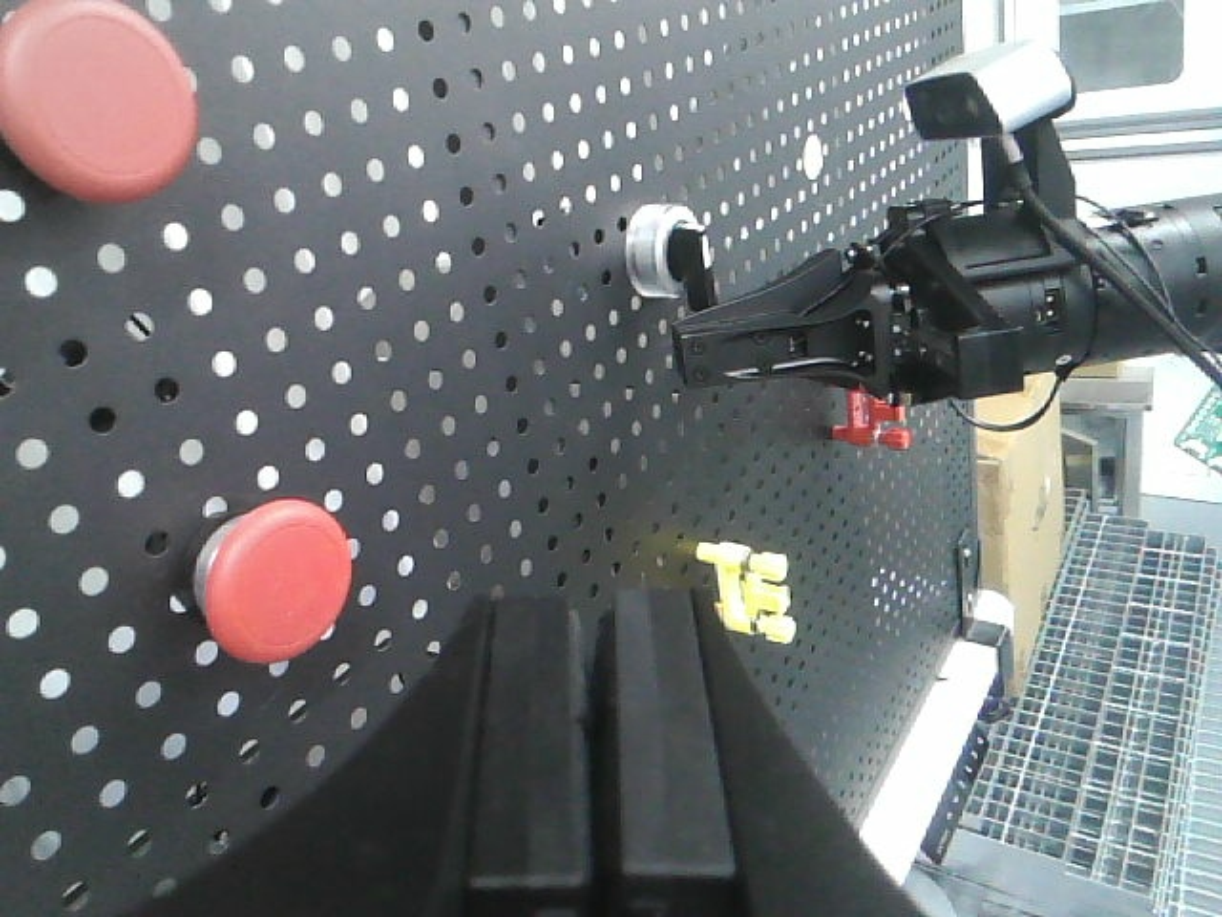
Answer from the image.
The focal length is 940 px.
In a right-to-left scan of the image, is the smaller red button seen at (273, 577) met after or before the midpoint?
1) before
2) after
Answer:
2
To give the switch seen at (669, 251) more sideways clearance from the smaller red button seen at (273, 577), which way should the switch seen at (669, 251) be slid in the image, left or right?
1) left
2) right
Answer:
2
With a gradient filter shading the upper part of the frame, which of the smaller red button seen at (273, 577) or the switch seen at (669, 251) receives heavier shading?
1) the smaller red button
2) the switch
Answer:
2
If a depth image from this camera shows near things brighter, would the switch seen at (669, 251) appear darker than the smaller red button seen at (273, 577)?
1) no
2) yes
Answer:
2
